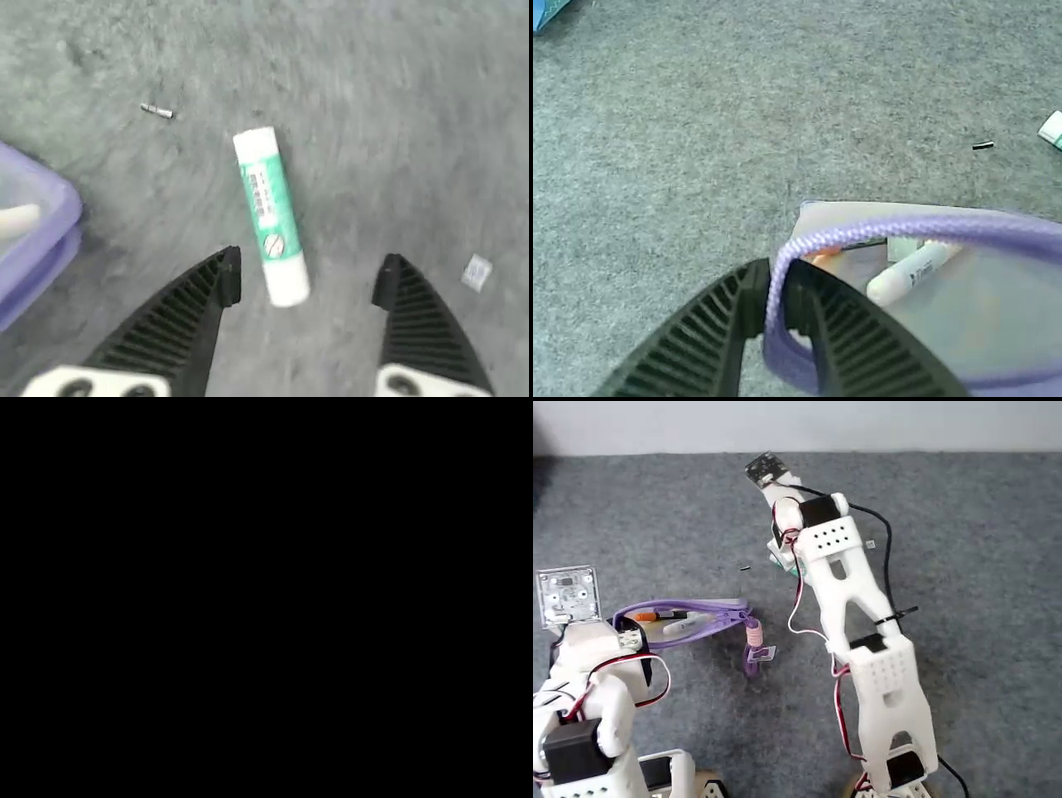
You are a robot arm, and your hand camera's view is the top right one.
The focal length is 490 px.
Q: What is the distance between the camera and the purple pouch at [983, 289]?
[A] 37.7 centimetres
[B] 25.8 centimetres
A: [B] 25.8 centimetres
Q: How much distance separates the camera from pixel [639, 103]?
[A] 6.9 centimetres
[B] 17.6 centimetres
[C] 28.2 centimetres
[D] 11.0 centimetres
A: [C] 28.2 centimetres
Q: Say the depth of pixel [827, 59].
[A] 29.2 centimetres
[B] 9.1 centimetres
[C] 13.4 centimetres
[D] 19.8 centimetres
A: [A] 29.2 centimetres
